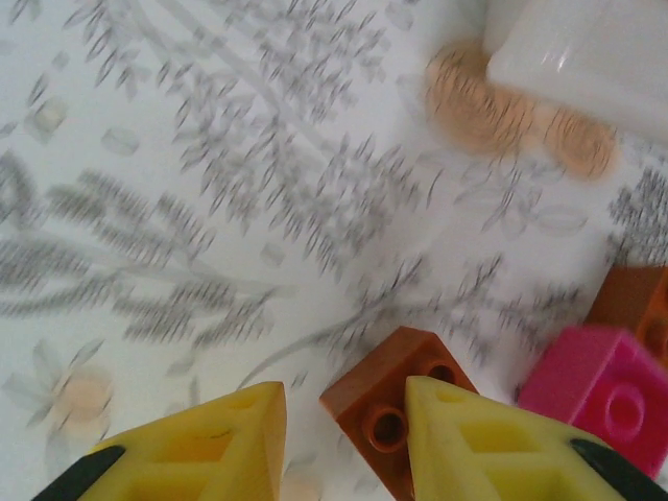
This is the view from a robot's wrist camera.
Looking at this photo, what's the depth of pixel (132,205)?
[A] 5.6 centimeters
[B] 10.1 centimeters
[B]
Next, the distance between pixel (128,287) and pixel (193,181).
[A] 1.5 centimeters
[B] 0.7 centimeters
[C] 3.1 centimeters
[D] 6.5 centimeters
[C]
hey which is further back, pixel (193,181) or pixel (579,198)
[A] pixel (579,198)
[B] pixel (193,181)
[A]
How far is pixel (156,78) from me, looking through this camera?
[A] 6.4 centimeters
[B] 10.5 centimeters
[B]
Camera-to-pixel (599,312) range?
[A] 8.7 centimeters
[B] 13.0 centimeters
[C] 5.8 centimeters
[B]
